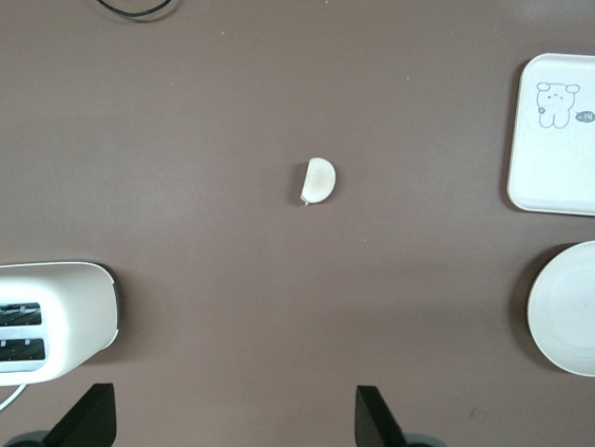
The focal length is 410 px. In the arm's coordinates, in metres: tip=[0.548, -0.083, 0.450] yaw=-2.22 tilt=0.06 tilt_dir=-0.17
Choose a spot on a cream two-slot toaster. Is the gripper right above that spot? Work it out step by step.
Cream two-slot toaster: pixel (14, 324)
Where the gripper would land: (263, 286)
Gap right in the image: about -0.298 m
Gap up in the image: about -0.027 m
Image right, in the arm's axes = (cos(yaw), sin(yaw)) = (cos(-2.22), sin(-2.22)) = (-0.605, -0.797)
Image up, in the arm's axes = (-sin(yaw), cos(yaw)) = (0.797, -0.605)
Move = gap right * image right + gap up * image up = -0.298 * (-0.605, -0.797) + (-0.027) * (0.797, -0.605) = (0.159, 0.254) m
Goal = tip + move = (0.548, -0.083) + (0.159, 0.254) = (0.707, 0.171) m
Length of the move = sqrt(0.159^2 + 0.254^2) = 0.300 m
Lined up (within 0.02 m)? 0.300 >= 0.02, so no
